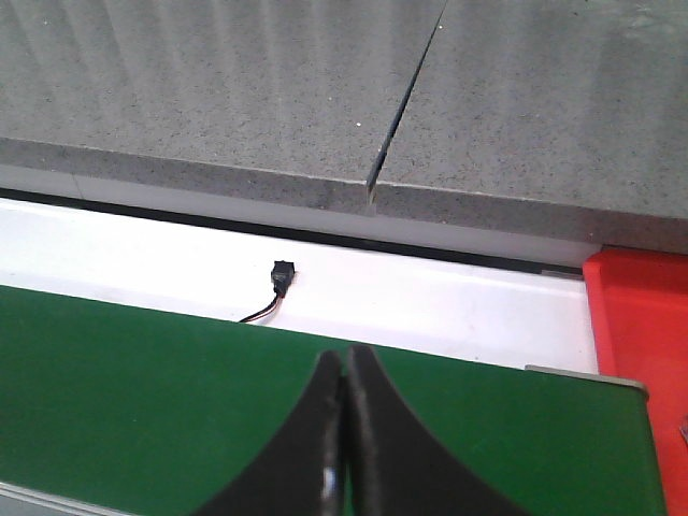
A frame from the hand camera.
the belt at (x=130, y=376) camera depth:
38 centimetres.
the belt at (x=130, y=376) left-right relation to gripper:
Left.
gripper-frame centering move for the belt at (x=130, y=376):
15 centimetres left; 15 centimetres down.
